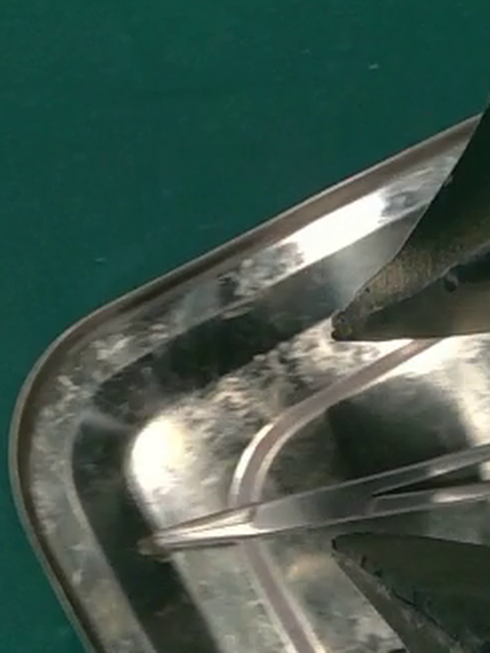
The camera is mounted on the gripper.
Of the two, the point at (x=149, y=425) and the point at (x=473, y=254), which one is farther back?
the point at (x=149, y=425)

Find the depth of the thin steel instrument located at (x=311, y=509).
16.2 centimeters

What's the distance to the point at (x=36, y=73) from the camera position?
18.1 centimeters

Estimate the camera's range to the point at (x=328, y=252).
17.5 centimeters

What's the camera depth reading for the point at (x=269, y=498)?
16.2 centimeters

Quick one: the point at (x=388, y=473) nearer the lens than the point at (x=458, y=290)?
no

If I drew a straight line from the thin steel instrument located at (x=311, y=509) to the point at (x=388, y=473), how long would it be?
1.8 centimeters

